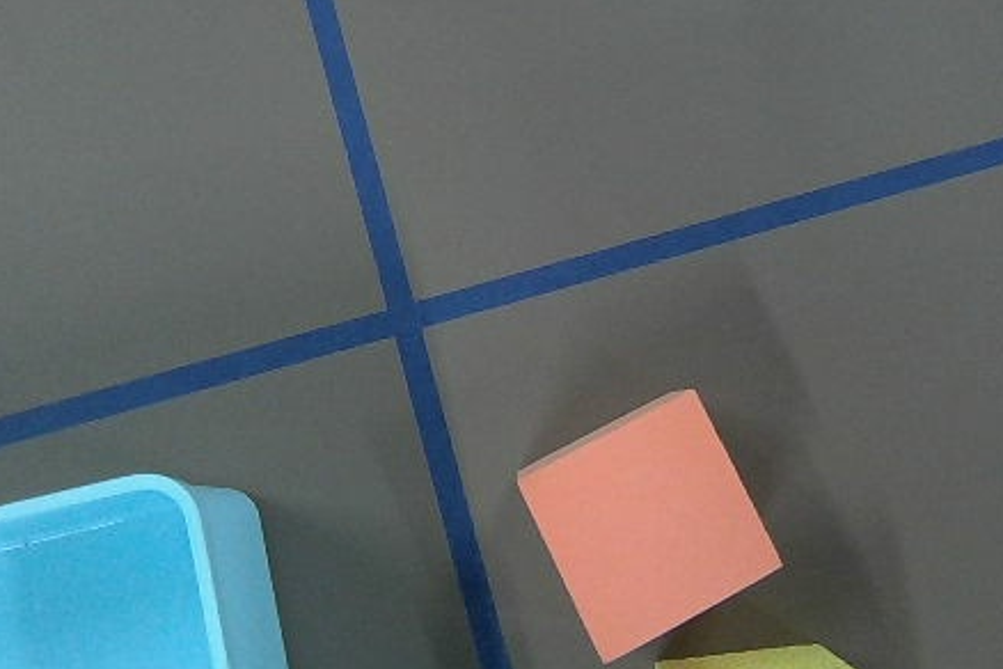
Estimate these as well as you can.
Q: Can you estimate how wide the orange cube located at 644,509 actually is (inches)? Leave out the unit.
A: 2.4
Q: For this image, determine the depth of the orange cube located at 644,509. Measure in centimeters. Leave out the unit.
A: 32.7
